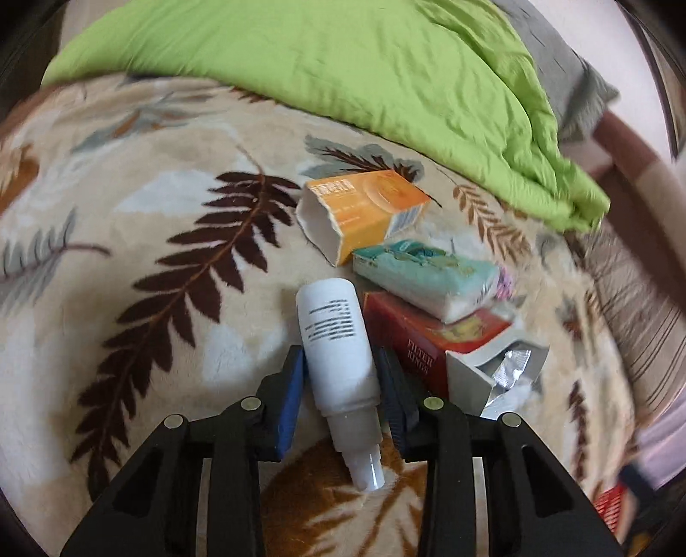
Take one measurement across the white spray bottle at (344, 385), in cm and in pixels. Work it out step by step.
Actual span ≈ 2.7 cm
Edge pixels: (312, 393), (377, 378)
Apparent span = sqrt((377 - 312)^2 + (393 - 378)^2) = 67 px
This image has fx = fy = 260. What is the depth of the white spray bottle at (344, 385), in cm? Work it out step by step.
Distance = focal length * actual span / apparent span = 260 * 2.7 / 67 = 10.5 cm
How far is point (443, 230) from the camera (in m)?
0.23
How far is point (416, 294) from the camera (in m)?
0.12
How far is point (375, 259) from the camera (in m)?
0.14
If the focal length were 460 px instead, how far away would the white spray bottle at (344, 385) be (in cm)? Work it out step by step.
Distance = focal length * actual span / apparent span = 460 * 2.7 / 67 = 18.5 cm
